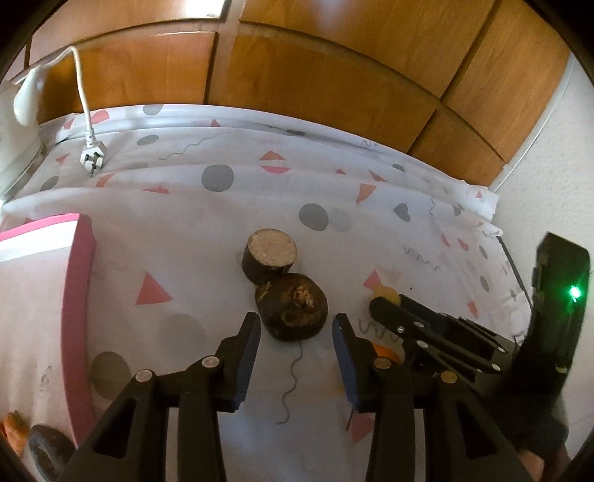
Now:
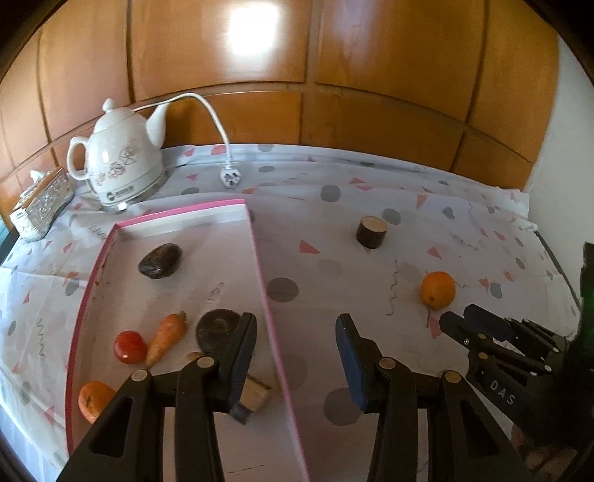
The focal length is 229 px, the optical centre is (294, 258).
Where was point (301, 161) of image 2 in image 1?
[201, 126]
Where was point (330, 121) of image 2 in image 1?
[251, 73]
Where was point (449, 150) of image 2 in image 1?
[412, 128]
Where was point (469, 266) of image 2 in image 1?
[425, 301]
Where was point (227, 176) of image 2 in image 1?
[87, 158]
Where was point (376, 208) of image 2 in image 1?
[290, 204]
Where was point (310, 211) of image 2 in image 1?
[177, 212]
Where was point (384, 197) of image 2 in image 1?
[306, 186]
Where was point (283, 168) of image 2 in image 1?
[170, 138]
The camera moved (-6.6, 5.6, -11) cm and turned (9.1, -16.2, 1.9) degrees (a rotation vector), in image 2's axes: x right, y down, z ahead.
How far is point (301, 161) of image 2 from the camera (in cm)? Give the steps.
Same point in image 1: (201, 126)
Lens distortion: too large to triangulate
Depth ≈ 41.1 cm
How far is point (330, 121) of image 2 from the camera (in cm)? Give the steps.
Same point in image 1: (251, 73)
Lens distortion: too large to triangulate
Depth ≈ 38.7 cm
